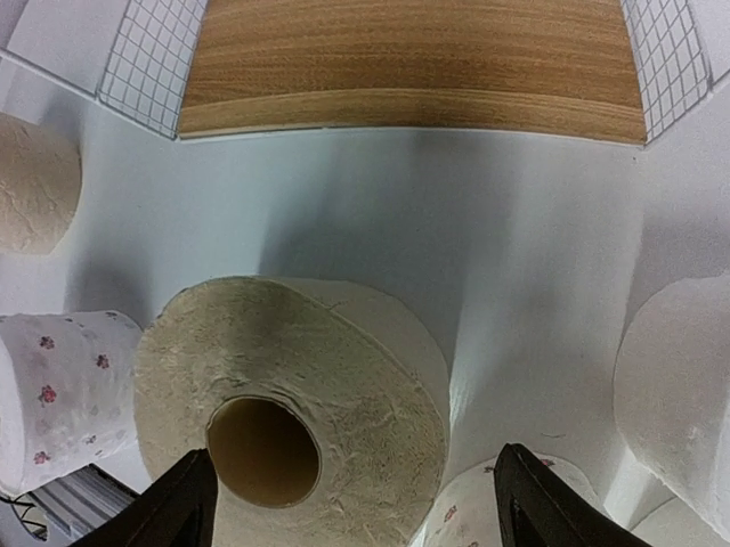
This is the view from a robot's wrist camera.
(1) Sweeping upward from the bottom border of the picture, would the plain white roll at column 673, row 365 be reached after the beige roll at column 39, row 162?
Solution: no
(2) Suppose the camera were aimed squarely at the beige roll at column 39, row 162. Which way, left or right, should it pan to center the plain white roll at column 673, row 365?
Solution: right
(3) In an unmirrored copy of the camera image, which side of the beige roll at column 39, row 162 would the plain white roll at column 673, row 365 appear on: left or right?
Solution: right
